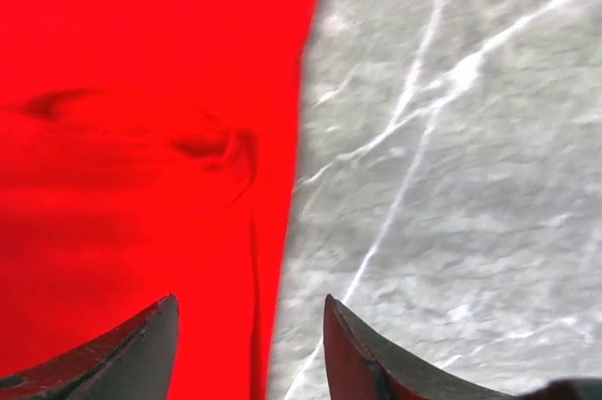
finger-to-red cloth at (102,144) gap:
133 mm.
